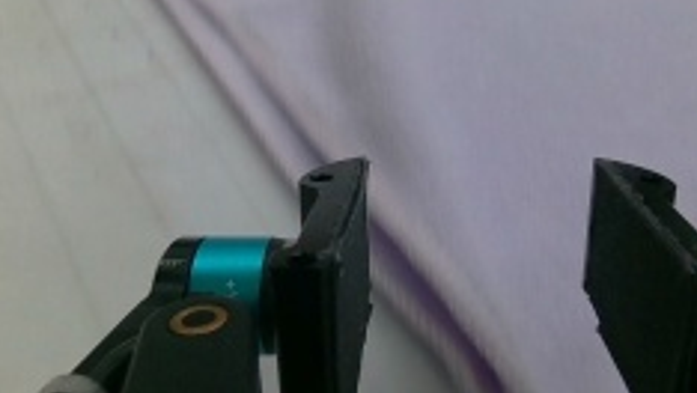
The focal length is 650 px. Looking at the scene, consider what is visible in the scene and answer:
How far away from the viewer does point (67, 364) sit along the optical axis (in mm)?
129

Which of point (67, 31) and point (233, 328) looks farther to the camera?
point (67, 31)

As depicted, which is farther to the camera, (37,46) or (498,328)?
(37,46)

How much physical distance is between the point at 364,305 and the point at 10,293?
3.31 inches

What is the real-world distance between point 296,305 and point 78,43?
14.7 cm

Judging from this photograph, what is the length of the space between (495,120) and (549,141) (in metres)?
0.017

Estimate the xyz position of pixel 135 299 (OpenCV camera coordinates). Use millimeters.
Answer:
(-43, 21, 140)

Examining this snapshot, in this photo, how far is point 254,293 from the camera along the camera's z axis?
79 millimetres

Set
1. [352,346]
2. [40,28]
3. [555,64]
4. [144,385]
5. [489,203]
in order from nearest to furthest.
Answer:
[144,385], [352,346], [489,203], [40,28], [555,64]

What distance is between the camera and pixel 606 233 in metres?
0.095

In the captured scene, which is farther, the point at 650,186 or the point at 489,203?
the point at 489,203

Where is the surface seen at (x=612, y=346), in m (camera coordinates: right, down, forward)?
(0.039, 0.022, 0.092)

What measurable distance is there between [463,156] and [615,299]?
3.64 inches

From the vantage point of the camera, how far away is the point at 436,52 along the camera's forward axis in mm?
210

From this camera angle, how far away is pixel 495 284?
0.152 meters

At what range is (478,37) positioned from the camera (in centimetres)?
21.8

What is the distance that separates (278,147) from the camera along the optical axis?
0.173m

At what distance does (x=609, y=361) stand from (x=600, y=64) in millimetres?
118

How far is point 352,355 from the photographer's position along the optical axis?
8.4 cm

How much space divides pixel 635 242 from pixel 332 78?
126mm

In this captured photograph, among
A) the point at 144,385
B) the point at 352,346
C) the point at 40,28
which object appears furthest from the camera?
the point at 40,28

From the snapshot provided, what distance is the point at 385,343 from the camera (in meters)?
0.139

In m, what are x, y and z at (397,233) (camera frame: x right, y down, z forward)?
(0.012, 0.009, 0.159)
